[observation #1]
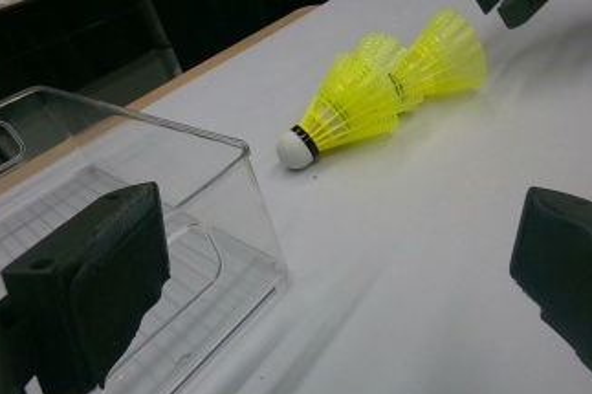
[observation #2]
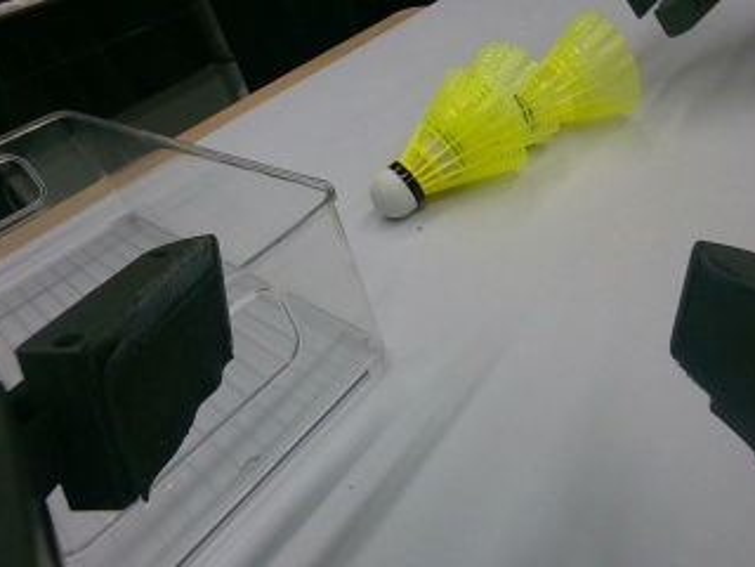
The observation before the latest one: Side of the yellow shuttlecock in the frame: right.
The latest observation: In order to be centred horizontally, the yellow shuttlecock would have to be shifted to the left.
